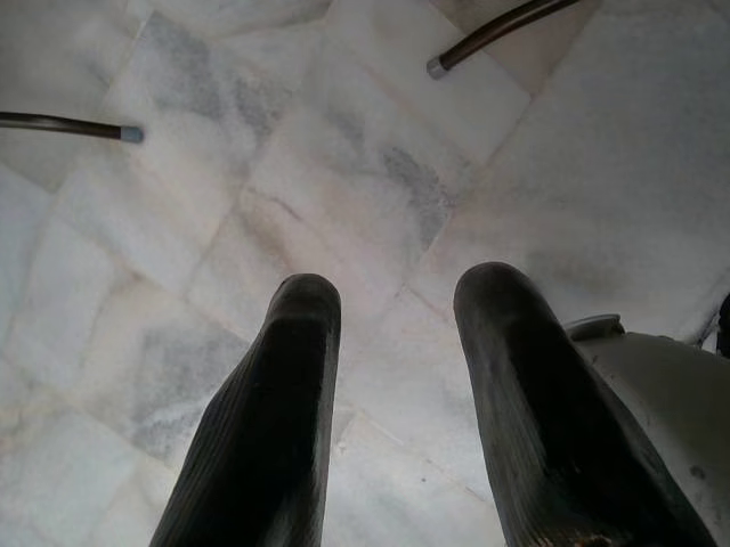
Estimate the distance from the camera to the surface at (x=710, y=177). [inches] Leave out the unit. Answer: 22.7
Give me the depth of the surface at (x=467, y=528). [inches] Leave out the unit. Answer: 25.9
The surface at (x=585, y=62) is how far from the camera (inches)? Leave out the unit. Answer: 23.3
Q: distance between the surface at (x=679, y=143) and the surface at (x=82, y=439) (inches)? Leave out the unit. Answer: 39.0
